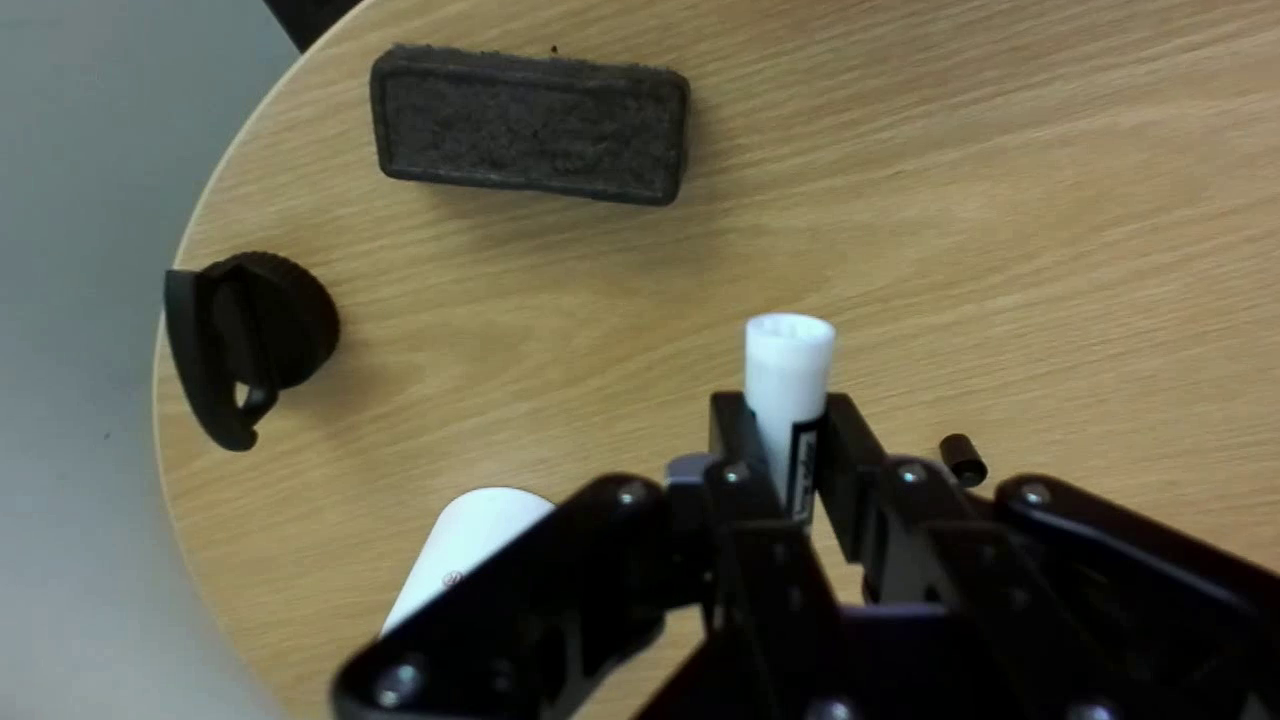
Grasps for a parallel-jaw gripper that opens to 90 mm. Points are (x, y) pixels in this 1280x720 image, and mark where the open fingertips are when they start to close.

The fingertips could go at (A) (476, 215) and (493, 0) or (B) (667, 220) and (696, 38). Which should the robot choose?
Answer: A

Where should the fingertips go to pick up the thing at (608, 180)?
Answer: [[535, 203], [537, 24]]

